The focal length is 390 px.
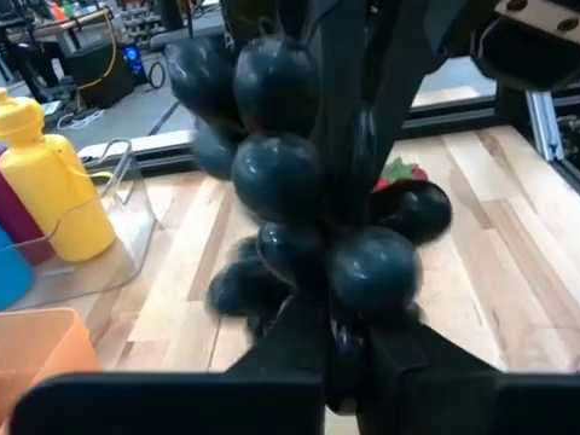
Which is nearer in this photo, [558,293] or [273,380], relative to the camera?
[273,380]

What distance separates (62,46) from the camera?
13.173 feet

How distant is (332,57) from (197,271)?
362mm

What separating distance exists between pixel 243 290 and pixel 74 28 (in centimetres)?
494.0

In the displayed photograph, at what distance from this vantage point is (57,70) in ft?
13.52

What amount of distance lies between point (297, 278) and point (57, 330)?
30.0 centimetres

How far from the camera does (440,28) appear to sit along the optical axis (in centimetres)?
9.4

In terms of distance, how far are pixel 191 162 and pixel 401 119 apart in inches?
22.01

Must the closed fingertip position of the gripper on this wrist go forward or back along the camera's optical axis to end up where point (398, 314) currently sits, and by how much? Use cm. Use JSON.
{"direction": "back", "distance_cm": 3.0}

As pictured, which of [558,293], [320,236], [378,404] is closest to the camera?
[378,404]

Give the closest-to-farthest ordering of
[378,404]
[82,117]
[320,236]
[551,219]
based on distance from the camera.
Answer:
[378,404]
[320,236]
[551,219]
[82,117]

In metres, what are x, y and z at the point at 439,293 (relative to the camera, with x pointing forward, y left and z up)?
(0.331, -0.128, -0.065)

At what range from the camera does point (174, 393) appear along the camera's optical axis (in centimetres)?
3.5

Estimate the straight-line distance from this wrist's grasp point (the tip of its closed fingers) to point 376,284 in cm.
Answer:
3.2

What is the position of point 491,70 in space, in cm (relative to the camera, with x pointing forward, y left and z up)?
(15.2, -7.9, 5.8)

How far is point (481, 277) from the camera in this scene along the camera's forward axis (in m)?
0.34

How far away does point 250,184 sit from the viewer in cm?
8.3

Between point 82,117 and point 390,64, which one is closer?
point 390,64

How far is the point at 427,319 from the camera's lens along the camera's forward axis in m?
0.31

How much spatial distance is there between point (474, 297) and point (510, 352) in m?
0.05

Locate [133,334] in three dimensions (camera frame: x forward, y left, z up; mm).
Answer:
(362, 144, -107)

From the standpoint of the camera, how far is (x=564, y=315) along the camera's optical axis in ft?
0.95

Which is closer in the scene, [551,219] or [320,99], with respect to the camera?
[320,99]

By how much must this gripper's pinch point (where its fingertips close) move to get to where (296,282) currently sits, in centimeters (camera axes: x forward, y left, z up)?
(-1.5, 1.1, 0.5)

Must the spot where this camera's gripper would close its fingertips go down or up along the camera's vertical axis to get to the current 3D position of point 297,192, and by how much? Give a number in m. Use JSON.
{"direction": "up", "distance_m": 0.025}

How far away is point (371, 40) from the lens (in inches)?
3.73

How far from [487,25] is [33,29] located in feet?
16.06
